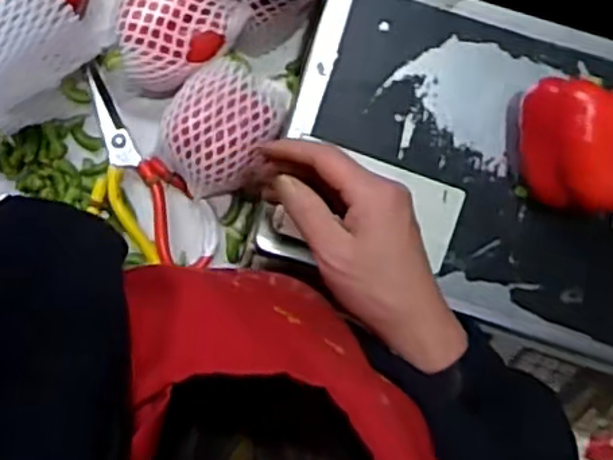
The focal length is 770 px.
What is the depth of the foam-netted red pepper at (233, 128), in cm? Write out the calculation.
Edges: (269, 78), (194, 196)
Real span ≈ 11.6 cm
Span in the image = √((269 − 194)² + (196 − 78)²) = 140 px
Distance from the camera = focal length × real span ÷ span in the image = 770 × 11.6 ÷ 140 = 63.8 cm
